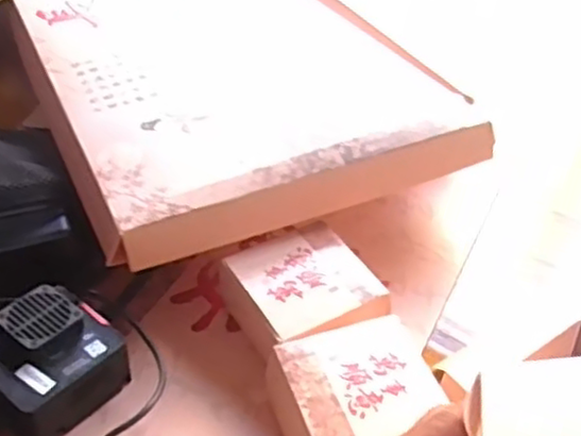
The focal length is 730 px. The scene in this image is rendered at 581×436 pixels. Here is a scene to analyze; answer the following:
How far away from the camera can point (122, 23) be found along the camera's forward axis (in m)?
0.665

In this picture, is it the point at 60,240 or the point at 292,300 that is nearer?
the point at 292,300

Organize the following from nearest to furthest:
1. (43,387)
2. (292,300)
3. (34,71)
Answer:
(43,387) → (292,300) → (34,71)

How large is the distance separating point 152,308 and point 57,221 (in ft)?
0.309

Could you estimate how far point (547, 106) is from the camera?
241.6 centimetres

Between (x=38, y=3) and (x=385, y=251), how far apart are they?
1.284 ft

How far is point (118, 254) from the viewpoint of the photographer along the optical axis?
48.2 centimetres

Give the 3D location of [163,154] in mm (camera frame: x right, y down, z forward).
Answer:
(-91, -45, 528)

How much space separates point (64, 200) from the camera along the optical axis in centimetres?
55.2

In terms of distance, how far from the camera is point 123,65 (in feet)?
1.997

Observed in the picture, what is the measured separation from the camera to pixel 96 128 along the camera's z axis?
1.792 ft

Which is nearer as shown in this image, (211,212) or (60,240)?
(211,212)

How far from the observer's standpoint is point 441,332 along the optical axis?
0.537m

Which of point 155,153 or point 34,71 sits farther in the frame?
point 34,71

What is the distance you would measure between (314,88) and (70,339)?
0.920 ft

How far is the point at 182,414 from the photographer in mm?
479

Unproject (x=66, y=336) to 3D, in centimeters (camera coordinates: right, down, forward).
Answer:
(-14.0, 7.4, 45.7)

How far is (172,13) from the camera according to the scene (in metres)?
0.694

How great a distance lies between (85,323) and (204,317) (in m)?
0.099

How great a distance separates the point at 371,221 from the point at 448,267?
78mm

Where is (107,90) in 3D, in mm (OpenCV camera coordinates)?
(-143, -99, 580)

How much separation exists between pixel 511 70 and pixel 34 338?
2546 millimetres

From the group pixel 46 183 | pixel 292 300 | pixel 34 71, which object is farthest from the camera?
pixel 34 71
